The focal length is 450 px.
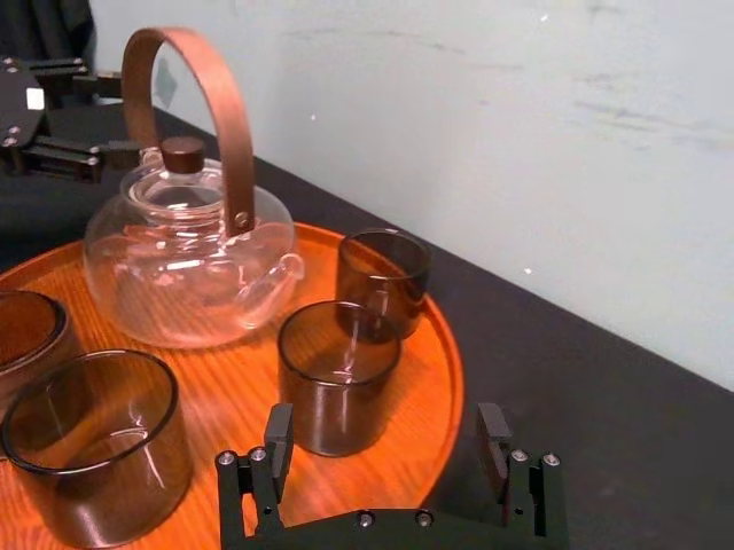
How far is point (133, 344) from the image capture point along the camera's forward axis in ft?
0.993

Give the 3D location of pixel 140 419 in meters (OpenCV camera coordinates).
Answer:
(-0.123, 0.074, 0.242)

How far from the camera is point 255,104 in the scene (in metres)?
0.600

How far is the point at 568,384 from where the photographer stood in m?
0.322

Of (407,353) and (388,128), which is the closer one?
(407,353)

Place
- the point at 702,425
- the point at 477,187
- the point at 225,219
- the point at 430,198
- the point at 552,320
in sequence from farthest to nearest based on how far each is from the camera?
the point at 430,198, the point at 477,187, the point at 552,320, the point at 702,425, the point at 225,219

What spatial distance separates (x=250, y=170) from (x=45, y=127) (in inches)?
6.09

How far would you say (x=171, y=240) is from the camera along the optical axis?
269 mm

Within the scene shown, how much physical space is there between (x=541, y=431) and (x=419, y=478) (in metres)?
0.093

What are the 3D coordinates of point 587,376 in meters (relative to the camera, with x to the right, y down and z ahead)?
(0.161, 0.070, 0.331)

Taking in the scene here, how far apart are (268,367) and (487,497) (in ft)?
0.508

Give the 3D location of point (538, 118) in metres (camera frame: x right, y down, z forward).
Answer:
(0.138, -0.134, 0.367)

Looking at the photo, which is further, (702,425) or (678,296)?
(678,296)

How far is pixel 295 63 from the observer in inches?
20.68

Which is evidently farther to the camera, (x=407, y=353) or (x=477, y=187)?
(x=477, y=187)

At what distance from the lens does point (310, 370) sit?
289 millimetres

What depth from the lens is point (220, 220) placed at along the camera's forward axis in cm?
27.2

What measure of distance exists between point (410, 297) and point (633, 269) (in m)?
0.193

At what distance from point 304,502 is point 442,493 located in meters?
0.074

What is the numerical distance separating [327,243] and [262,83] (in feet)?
0.929

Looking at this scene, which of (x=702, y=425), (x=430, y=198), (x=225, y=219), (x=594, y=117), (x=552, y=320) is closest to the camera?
(x=225, y=219)

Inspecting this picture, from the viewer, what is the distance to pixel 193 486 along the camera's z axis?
0.227 m

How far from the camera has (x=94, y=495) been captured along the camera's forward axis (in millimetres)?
174
